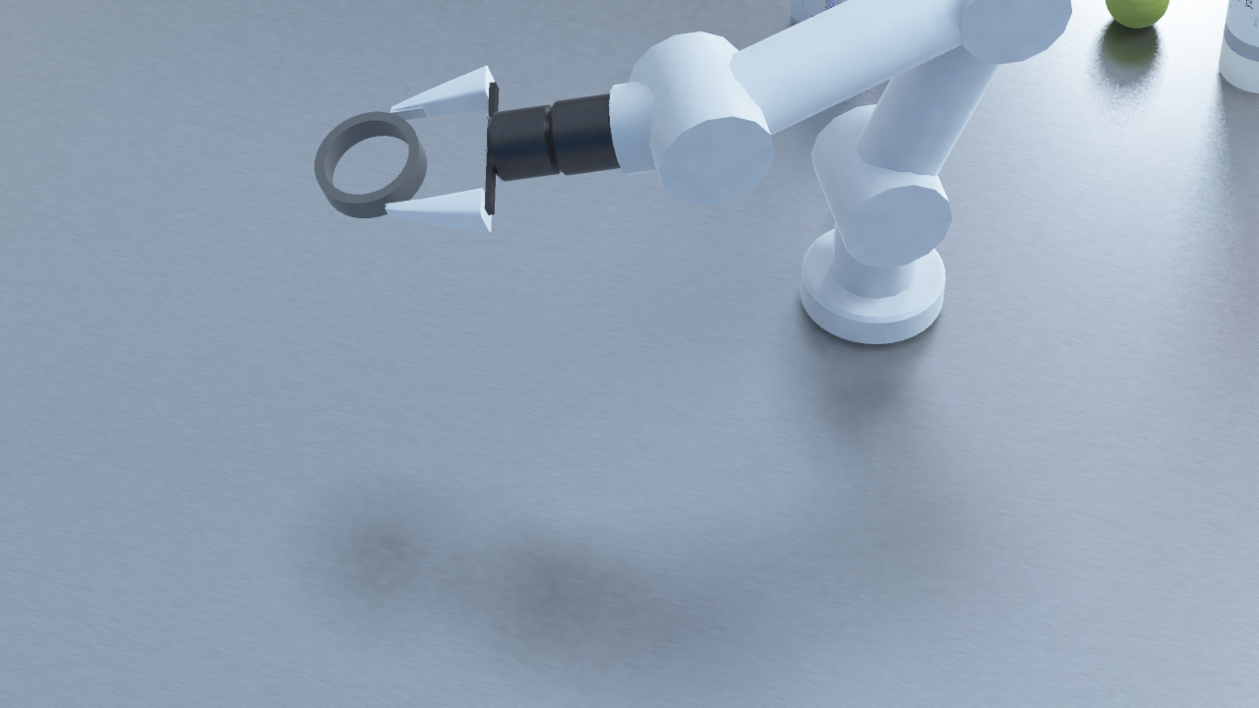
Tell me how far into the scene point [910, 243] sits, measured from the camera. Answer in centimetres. 384
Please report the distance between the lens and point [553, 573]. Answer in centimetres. 372
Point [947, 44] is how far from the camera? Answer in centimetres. 368
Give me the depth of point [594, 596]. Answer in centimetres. 370
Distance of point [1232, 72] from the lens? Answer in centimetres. 417
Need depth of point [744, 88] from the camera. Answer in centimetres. 361
